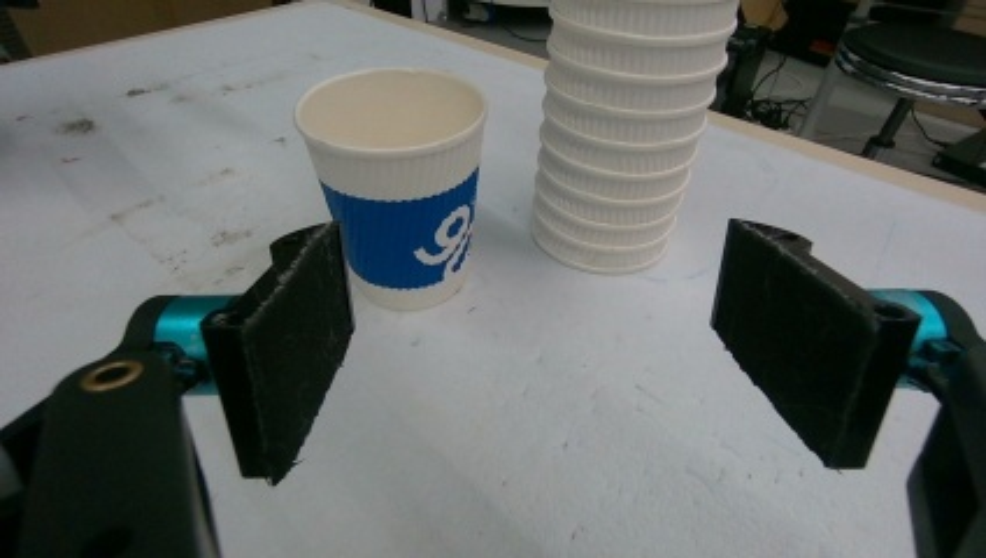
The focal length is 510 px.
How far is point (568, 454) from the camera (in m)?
0.191
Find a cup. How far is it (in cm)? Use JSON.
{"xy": [401, 184], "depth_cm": 19.1}
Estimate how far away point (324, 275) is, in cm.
9.7
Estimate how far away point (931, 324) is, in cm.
7.7
